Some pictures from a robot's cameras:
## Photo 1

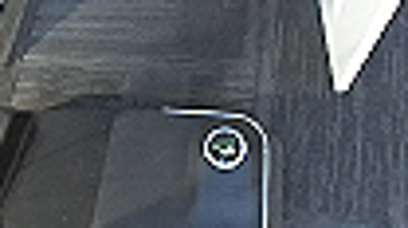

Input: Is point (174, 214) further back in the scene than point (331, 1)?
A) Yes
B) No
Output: B) No
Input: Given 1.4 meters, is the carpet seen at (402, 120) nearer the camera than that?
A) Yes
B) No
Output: A) Yes
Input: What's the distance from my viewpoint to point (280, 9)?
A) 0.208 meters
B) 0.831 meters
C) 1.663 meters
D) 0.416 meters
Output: B) 0.831 meters
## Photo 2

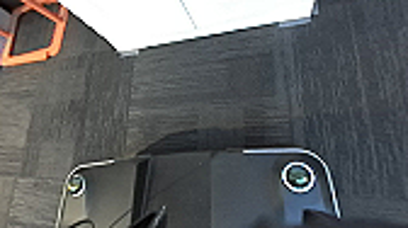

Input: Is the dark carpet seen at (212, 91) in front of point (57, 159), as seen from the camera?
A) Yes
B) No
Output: A) Yes
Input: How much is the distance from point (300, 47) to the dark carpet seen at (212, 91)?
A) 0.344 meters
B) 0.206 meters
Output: A) 0.344 meters
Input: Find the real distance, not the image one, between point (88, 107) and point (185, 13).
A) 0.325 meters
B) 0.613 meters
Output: B) 0.613 meters
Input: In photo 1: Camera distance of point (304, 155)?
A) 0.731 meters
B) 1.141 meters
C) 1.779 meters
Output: A) 0.731 meters
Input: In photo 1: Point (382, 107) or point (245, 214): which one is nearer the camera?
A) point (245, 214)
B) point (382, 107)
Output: A) point (245, 214)
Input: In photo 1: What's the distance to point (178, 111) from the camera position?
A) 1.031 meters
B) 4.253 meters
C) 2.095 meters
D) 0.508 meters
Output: D) 0.508 meters
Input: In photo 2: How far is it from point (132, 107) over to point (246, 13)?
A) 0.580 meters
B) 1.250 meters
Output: A) 0.580 meters
